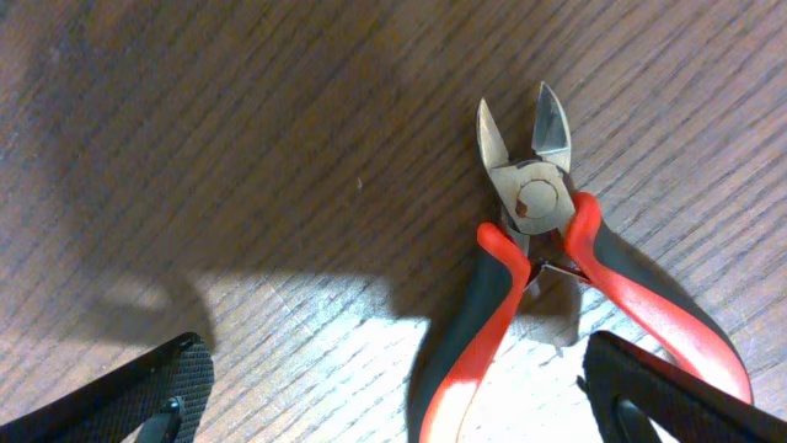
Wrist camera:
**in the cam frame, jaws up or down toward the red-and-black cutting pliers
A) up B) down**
A

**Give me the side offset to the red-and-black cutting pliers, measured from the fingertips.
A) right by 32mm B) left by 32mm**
A

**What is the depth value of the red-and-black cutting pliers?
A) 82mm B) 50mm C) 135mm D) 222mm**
A

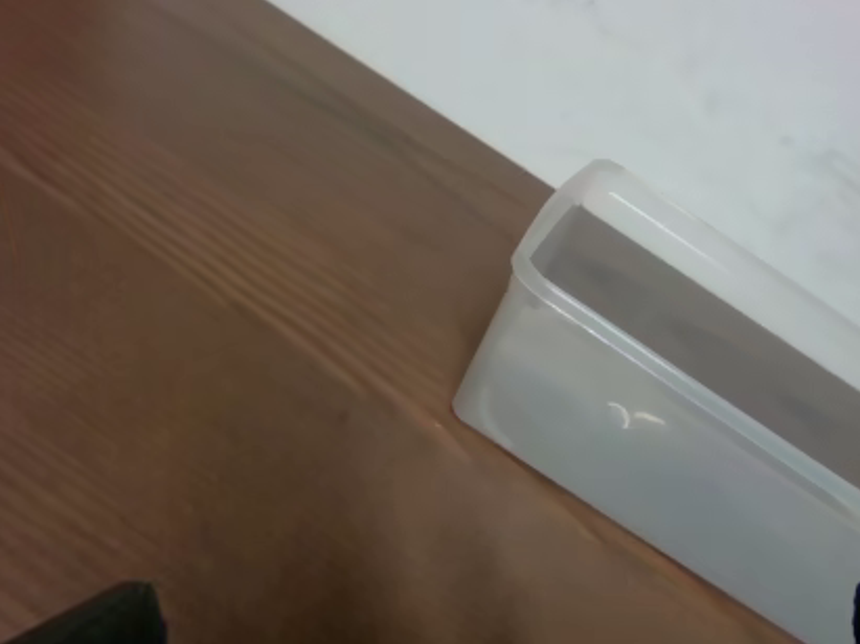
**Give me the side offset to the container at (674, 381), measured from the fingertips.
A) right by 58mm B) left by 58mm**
A

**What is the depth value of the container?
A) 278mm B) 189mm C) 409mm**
A

